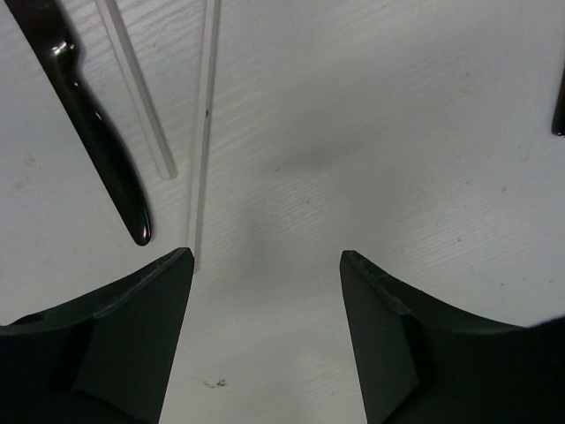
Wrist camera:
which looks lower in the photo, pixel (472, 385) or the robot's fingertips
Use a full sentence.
Pixel (472, 385) is lower in the photo.

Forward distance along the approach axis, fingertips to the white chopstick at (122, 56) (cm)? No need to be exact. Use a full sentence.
Along the tool axis, the white chopstick at (122, 56) sits beyond the tool tip by 8 centimeters.

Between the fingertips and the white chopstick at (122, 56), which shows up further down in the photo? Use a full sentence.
The fingertips are further down in the photo.

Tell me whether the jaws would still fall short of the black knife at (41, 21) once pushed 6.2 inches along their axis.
no

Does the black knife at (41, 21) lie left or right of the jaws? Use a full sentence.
Horizontally, the black knife at (41, 21) is offset from the gripper to the left.

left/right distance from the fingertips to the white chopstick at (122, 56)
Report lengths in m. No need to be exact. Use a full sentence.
In the left-right direction, the white chopstick at (122, 56) is displaced from the claw by 0.07 meters to the left.

